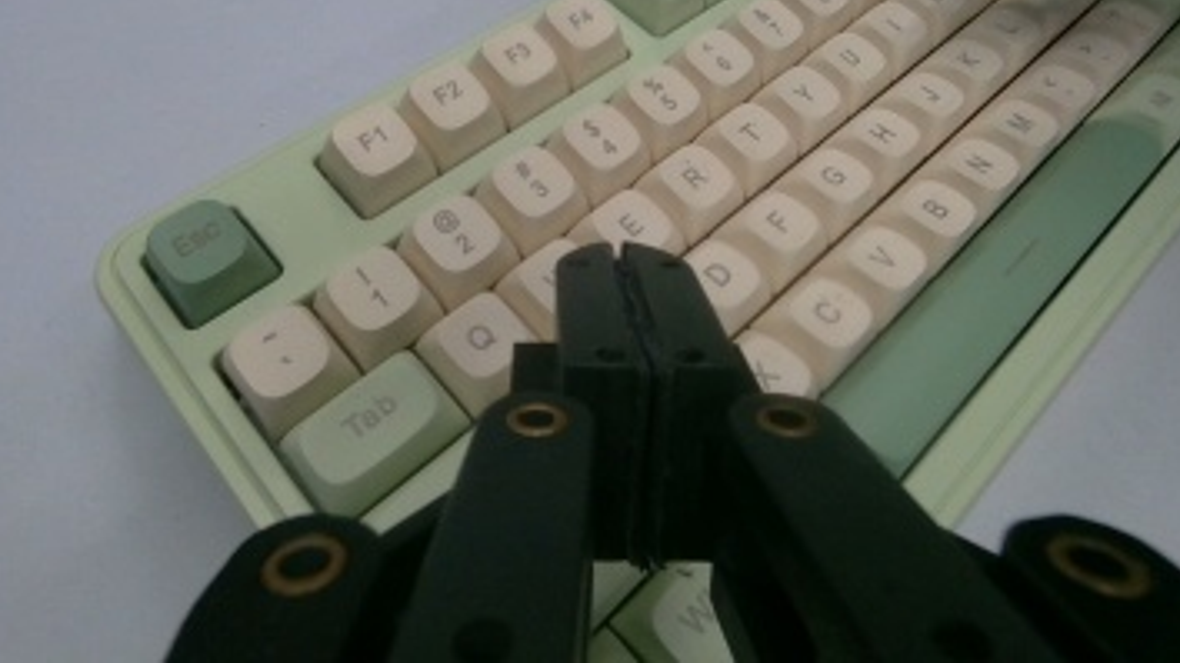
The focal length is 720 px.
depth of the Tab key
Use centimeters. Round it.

12 cm

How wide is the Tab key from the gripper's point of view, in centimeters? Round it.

2 cm

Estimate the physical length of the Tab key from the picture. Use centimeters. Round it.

3 cm

